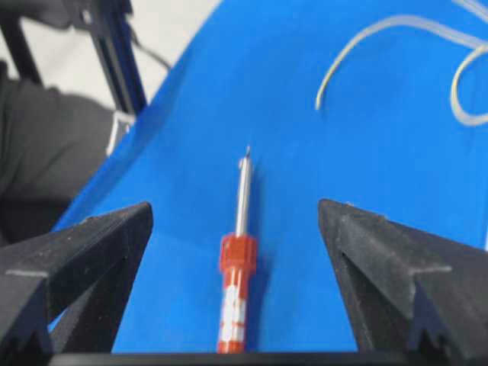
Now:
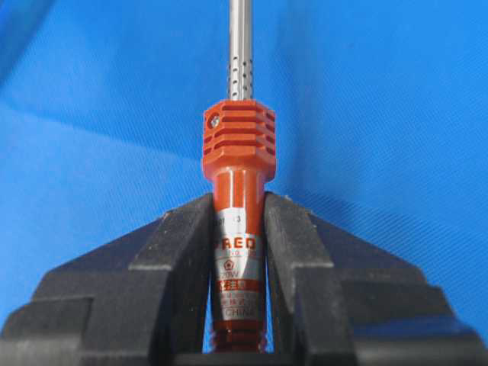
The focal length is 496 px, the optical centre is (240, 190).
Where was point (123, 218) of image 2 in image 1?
[192, 284]
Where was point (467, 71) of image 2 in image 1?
[404, 223]
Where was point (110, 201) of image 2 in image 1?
[186, 273]
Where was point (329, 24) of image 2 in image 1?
[328, 187]
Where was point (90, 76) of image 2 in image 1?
[182, 199]
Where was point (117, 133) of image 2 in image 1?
[195, 234]
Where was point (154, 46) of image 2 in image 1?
[223, 186]
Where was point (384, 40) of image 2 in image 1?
[359, 200]
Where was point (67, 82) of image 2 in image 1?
[167, 200]
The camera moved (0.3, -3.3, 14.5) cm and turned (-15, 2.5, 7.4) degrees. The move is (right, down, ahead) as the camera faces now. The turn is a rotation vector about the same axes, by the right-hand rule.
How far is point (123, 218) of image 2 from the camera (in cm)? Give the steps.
Match in image 1: (192, 284)
Lens distortion: small
With the camera's turn undone = (192, 284) rotated by (15, -2.5, -7.4) degrees = (175, 160)
Disparity in y = 160 - 218 = -58 px
Pixels from centre = 160 - 190 = -30 px
Depth = (focal length * move down - pixels from centre * move ahead) / disparity = (496 * (-3.3) - (-30) * 14.5) / (-58) = (-1636.8 - (-435)) / (-58) = -1201.8 / (-58) = 20.7 cm
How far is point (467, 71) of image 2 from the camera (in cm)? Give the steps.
Match in image 1: (404, 223)
Lens distortion: small
With the camera's turn undone = (404, 223) rotated by (15, -2.5, -7.4) degrees = (378, 72)
Disparity in x = 378 - 467 = -89 px
Pixels from centre = 378 - 240 = 138 px
Depth = (focal length * move right - pixels from centre * move ahead) / disparity = (496 * 0.3 - 138 * 14.5) / (-89) = (148.8 - 2001) / (-89) = -1852.2 / (-89) = 20.8 cm
